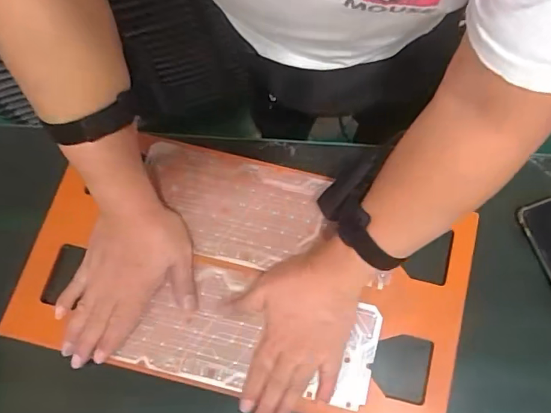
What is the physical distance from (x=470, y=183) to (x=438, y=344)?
20.9cm

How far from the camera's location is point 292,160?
0.527 m

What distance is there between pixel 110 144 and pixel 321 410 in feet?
1.037

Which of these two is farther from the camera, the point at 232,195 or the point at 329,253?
the point at 232,195

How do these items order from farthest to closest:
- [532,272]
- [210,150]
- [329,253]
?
[210,150], [532,272], [329,253]

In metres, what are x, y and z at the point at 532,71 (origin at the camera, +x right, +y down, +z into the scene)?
(0.139, -0.073, 0.242)

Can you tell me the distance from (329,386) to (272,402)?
0.182 ft

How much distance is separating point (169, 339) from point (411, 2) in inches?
14.65

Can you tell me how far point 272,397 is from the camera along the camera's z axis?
17.38 inches

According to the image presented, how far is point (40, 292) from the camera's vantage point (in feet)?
1.684

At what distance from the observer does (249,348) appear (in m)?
0.469

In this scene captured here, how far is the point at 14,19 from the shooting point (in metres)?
0.346

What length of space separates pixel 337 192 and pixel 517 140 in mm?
189

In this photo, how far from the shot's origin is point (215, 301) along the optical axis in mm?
487

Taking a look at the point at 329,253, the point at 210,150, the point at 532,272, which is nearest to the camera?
the point at 329,253

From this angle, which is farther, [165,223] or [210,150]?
[210,150]

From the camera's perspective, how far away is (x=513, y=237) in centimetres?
47.7

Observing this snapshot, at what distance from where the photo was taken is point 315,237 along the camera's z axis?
495mm

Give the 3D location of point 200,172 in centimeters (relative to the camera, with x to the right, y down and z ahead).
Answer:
(-7.9, -3.7, 53.4)

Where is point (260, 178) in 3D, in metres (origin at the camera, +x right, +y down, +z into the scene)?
(-0.014, -0.031, 0.524)

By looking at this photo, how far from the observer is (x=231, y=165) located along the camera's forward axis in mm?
534

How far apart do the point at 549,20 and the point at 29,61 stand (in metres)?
0.343

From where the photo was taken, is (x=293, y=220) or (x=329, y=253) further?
(x=293, y=220)
